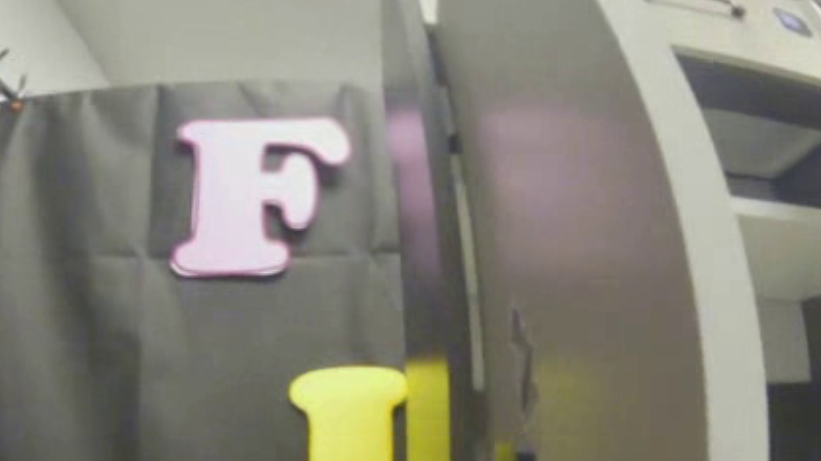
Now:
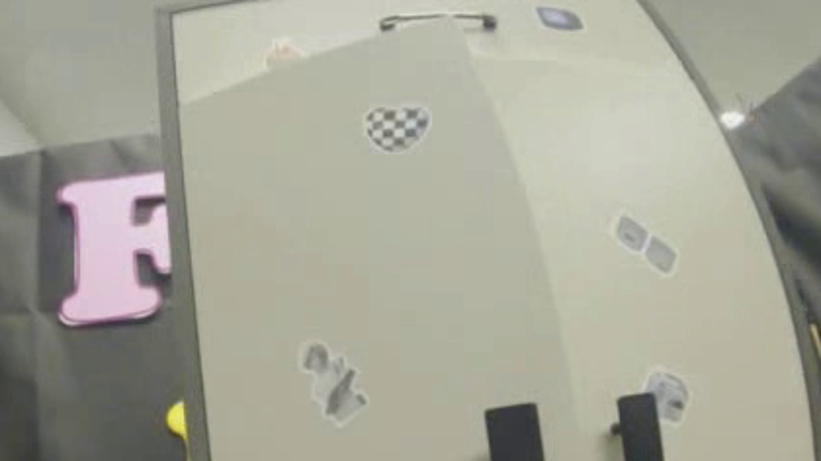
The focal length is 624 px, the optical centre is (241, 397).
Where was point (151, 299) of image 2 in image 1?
[279, 256]
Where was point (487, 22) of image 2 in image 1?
[736, 9]
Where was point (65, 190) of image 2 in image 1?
[186, 127]
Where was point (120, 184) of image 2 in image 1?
[250, 127]
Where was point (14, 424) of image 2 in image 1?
[111, 384]
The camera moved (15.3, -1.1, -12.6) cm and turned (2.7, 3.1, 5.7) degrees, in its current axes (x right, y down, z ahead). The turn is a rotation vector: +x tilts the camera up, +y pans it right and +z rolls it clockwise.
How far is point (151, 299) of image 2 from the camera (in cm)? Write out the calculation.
Same point in image 1: (279, 256)
Lens distortion: too large to triangulate
Depth ≈ 113.5 cm
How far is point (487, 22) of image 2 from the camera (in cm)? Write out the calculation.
Same point in image 1: (736, 9)
Lens distortion: too large to triangulate
Depth ≈ 49.9 cm
